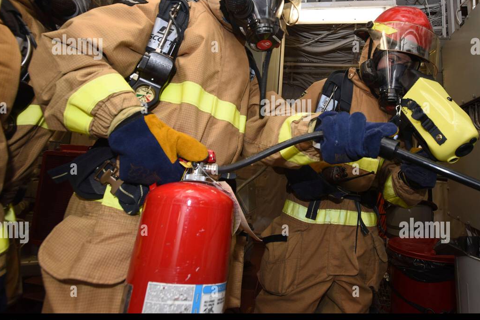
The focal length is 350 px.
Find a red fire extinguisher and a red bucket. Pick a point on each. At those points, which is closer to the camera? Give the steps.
Red fire extinguisher: pixel (181, 248), depth ≈ 68.6 cm
Red bucket: pixel (420, 277), depth ≈ 147.1 cm
Comparison: 68.6 < 147.1
Closer to the camera: red fire extinguisher
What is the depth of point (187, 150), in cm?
79.2
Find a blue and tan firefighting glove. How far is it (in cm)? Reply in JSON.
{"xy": [152, 151], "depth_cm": 76.0}
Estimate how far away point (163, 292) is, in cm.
66.3
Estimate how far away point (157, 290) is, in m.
0.665
